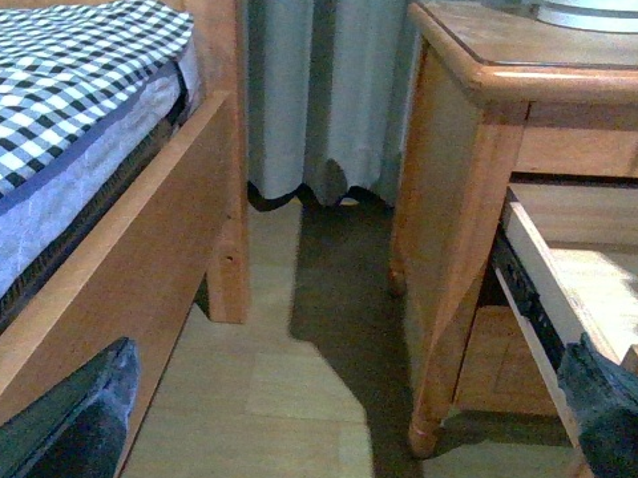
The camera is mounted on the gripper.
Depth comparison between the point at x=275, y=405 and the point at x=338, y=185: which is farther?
The point at x=338, y=185

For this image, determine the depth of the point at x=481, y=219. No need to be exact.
Approximately 48 cm

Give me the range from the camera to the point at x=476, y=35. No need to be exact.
Approximately 51 cm

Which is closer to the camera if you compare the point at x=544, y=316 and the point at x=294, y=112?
The point at x=544, y=316

